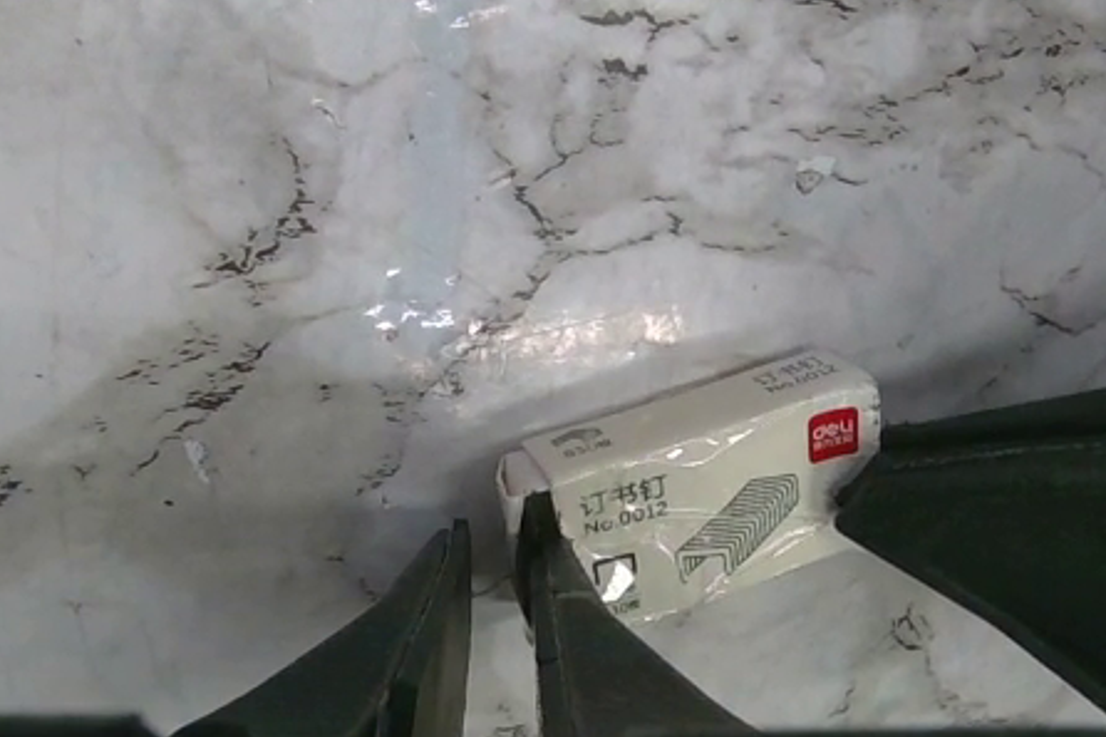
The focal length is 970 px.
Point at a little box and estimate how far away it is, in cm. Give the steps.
Location: (698, 495)
Edges: (670, 393), (733, 589)
Apparent size = √((733 − 670)² + (589 − 393)²) = 206 px
Physical size ≈ 3.3 cm
Distance from the camera = focal length × physical size ÷ apparent size = 970 × 3.3 ÷ 206 = 15.5 cm
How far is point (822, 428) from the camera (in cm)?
15.0
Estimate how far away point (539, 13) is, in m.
0.128
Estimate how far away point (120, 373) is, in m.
0.124
